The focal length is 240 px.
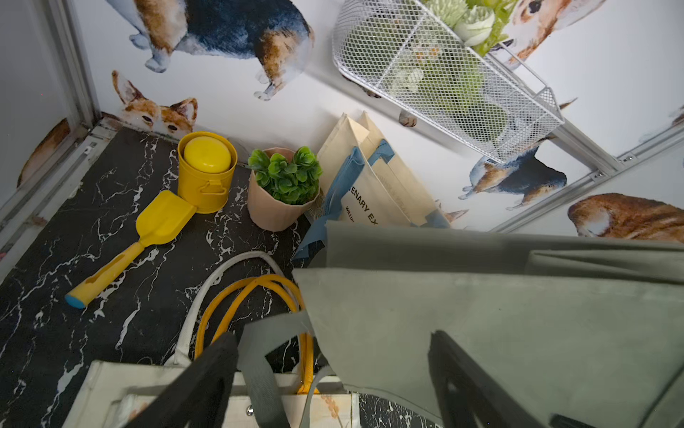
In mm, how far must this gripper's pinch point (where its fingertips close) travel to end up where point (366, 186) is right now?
343

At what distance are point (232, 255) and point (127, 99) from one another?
353 mm

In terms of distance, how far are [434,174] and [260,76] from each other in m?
0.493

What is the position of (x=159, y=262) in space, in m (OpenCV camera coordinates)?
(-0.288, 0.083, 0.392)

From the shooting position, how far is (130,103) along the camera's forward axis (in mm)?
472

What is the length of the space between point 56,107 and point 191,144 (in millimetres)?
255

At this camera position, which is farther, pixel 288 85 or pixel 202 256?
pixel 288 85

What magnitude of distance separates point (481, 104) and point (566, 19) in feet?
0.754

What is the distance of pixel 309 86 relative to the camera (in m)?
0.465

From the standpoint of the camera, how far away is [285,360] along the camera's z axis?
1.334 feet

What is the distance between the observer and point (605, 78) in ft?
1.594

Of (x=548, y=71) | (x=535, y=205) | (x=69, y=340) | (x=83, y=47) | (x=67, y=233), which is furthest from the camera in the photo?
(x=535, y=205)

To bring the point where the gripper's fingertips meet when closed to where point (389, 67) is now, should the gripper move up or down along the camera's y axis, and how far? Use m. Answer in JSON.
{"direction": "up", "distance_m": 0.229}

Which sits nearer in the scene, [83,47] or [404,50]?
[404,50]

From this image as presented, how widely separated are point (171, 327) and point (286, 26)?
47.6 cm

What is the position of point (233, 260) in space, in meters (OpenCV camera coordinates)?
(-0.189, 0.090, 0.444)

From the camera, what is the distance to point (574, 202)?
2.372 ft

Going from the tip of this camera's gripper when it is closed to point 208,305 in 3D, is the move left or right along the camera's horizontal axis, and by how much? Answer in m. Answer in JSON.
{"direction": "left", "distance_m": 0.205}

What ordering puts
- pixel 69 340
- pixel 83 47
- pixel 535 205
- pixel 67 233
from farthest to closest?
pixel 535 205, pixel 83 47, pixel 67 233, pixel 69 340

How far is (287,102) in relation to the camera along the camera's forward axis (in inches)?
19.18

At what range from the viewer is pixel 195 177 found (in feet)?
1.296

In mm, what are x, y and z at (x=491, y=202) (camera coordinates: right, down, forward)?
(508, -21, 775)

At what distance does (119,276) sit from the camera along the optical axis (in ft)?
1.176

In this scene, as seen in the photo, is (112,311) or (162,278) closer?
(112,311)

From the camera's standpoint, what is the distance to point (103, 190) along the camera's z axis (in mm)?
408

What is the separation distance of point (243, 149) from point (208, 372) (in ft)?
1.827

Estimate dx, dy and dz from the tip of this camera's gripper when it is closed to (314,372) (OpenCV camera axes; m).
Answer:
(-0.035, 0.216, 0.320)
